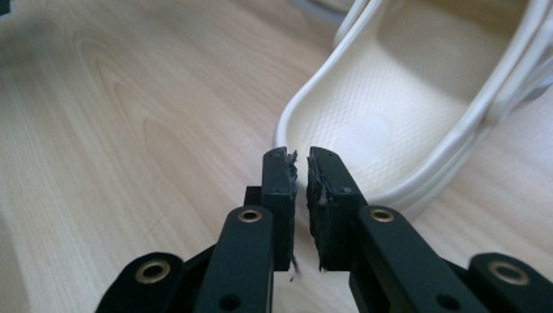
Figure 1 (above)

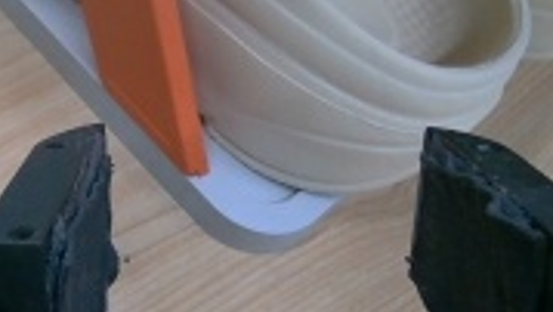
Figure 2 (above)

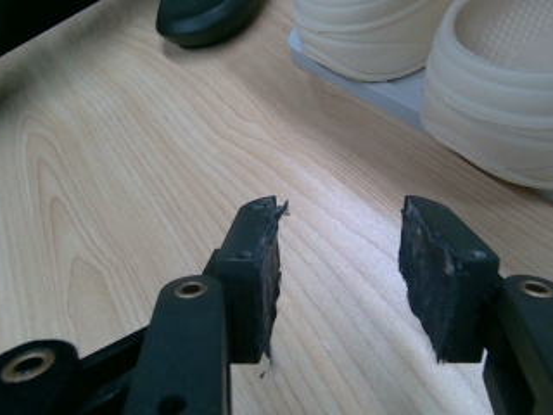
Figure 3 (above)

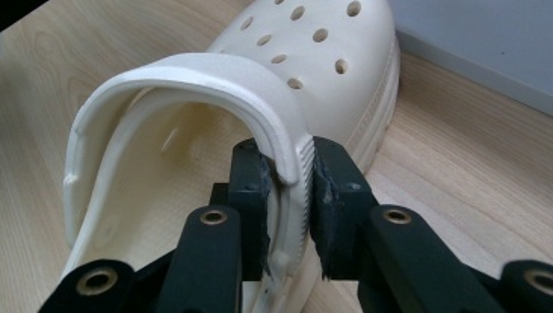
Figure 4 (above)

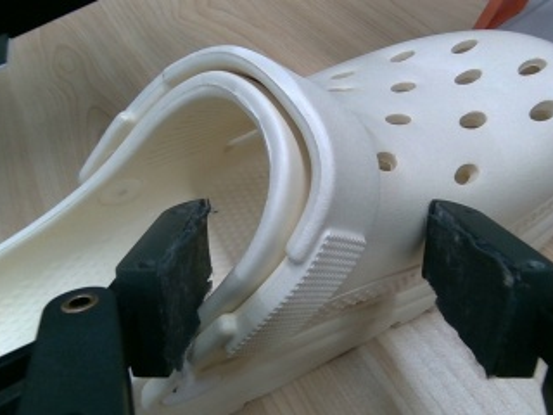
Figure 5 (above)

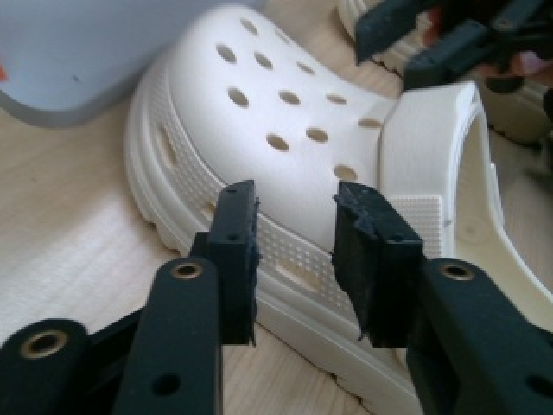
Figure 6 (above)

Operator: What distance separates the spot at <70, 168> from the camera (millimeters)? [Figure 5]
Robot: About 229mm
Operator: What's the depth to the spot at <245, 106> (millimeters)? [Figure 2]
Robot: About 175mm
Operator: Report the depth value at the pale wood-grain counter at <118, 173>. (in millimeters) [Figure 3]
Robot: About 252mm
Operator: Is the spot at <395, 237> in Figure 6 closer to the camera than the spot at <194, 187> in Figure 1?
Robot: Yes
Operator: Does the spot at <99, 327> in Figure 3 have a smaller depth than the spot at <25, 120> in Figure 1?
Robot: Yes
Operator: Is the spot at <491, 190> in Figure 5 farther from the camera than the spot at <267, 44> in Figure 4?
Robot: No
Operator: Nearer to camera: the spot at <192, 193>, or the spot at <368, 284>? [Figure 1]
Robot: The spot at <368, 284>
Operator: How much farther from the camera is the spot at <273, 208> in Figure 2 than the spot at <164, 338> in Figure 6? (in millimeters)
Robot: 130mm
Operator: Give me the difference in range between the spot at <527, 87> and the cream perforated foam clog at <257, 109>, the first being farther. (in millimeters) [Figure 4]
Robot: About 94mm
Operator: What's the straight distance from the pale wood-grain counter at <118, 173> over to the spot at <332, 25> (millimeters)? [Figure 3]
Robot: About 161mm
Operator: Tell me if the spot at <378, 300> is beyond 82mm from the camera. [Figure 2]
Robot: Yes
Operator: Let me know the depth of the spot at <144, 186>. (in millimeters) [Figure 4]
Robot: About 125mm
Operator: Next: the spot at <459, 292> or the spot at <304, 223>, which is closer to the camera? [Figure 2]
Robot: The spot at <459, 292>
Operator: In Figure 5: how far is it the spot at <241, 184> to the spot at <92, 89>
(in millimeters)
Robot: About 178mm
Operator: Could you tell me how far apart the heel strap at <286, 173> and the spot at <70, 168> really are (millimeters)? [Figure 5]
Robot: About 197mm
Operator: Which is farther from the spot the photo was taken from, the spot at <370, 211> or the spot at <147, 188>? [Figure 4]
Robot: The spot at <147, 188>
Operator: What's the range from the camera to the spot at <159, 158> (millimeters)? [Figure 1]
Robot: About 198mm
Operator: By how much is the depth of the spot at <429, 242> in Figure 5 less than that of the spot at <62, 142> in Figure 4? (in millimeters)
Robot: 147mm
